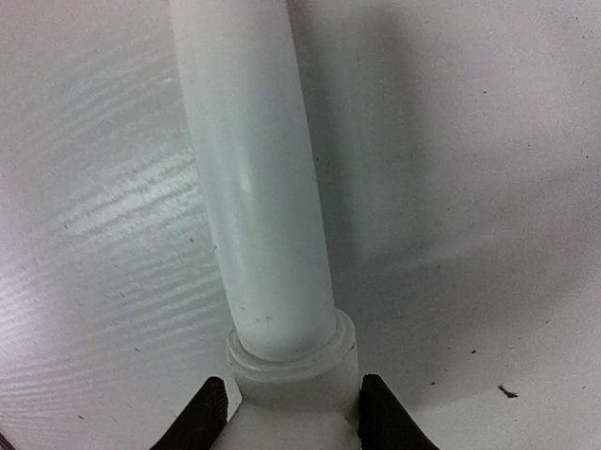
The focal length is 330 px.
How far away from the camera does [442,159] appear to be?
0.295 feet

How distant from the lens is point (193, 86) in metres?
0.068

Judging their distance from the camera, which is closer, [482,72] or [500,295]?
[482,72]

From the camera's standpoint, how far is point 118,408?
0.353 feet

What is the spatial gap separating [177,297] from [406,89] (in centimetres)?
9.2

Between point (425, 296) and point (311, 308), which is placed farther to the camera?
point (425, 296)

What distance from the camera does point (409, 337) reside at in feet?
0.347

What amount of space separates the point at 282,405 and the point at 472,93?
103 mm

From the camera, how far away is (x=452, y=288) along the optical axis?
0.102 meters

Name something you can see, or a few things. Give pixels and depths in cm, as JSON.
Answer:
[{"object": "fitting", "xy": [292, 371], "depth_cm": 7.4}]

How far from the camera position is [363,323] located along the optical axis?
10.2 centimetres

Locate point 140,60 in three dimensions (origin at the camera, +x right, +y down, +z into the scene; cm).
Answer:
(-4.4, -4.6, 7.6)

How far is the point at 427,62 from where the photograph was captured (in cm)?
8.2

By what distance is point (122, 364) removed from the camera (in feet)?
0.332

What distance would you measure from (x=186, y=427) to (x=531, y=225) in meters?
0.125

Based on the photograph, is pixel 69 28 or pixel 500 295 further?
pixel 500 295

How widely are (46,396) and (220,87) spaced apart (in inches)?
6.07

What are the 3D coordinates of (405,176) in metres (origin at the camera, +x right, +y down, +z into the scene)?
(0.030, -0.014, 0.090)
